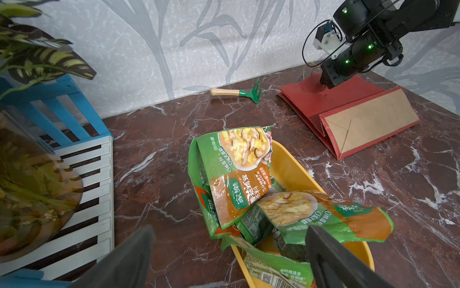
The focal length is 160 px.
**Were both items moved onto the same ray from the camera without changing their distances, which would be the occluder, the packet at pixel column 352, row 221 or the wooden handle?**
The packet

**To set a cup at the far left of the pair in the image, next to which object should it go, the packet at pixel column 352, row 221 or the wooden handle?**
The wooden handle

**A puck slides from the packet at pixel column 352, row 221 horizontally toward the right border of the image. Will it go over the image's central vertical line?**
No

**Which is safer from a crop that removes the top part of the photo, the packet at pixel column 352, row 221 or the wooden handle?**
The packet

